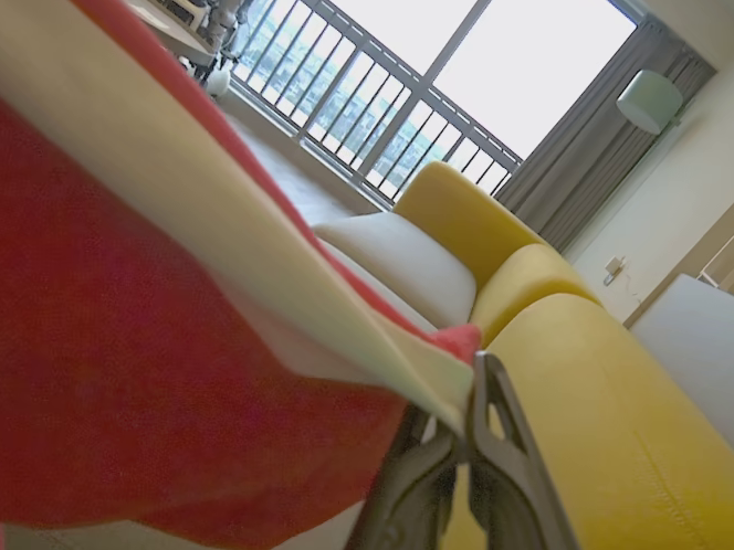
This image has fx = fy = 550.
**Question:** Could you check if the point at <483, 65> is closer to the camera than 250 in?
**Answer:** Yes

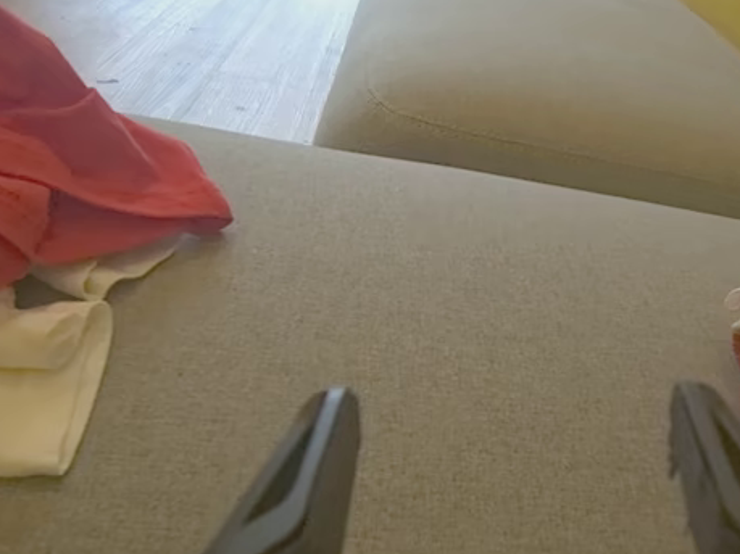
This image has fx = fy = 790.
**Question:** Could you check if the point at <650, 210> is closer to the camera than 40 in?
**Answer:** Yes

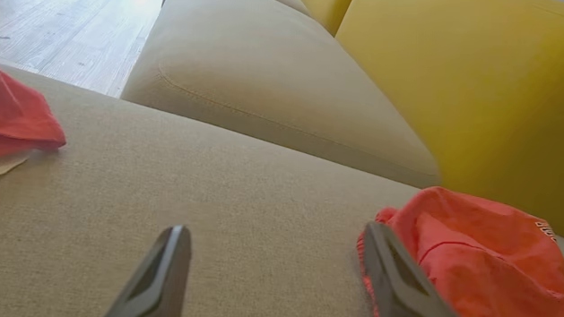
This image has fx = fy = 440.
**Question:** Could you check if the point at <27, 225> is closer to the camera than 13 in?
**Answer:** Yes

